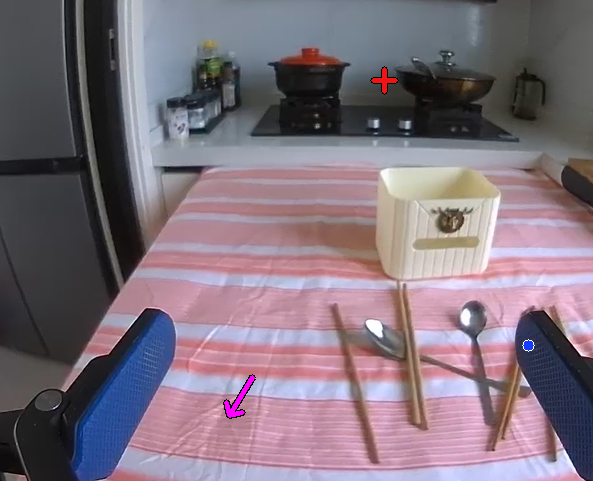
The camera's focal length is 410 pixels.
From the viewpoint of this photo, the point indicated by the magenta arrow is 14.7 inches away.
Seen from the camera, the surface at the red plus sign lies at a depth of 55.9 inches.
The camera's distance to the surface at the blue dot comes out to 3.9 inches.
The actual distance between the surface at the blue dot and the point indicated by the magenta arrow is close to 13.2 inches.
